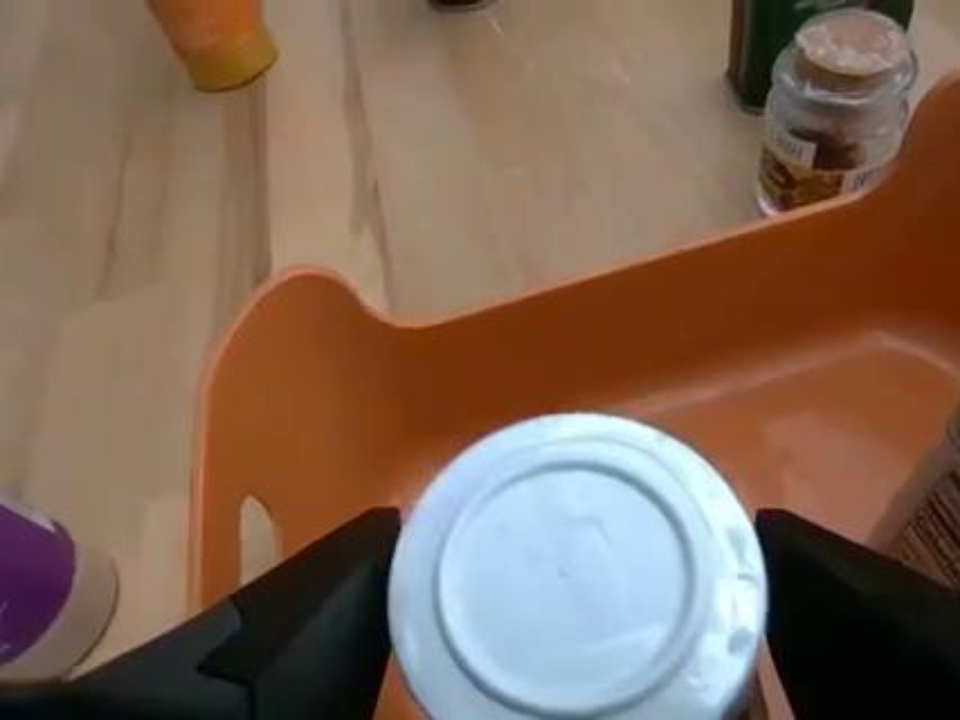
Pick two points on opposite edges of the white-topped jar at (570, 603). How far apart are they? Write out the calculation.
Actual size ≈ 4.2 cm
Edges: (387, 603), (767, 603)
Size in pixels = 767 − 387 = 380 px
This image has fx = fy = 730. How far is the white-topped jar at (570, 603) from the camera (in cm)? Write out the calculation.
Depth = focal length × actual size ÷ size in pixels = 730 × 4.2 ÷ 380 = 8.1 cm
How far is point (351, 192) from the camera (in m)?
0.30
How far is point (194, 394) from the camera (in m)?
0.26
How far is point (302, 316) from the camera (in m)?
0.17
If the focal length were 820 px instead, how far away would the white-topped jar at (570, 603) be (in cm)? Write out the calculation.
Depth = focal length × actual size ÷ size in pixels = 820 × 4.2 ÷ 380 = 9.1 cm
